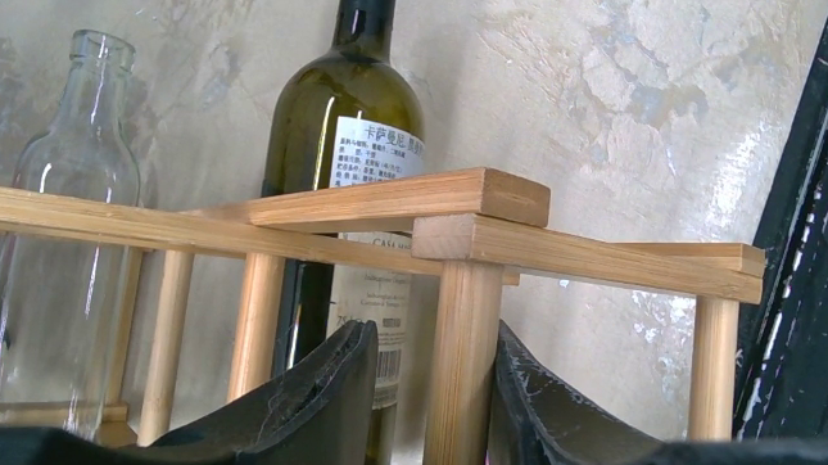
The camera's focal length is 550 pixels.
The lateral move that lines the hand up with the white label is 2.6 cm to the left.
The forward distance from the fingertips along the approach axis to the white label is 10.7 cm.
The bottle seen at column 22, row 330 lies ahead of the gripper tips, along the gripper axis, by 7.1 cm.
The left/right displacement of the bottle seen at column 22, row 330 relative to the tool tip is 21.3 cm to the left.
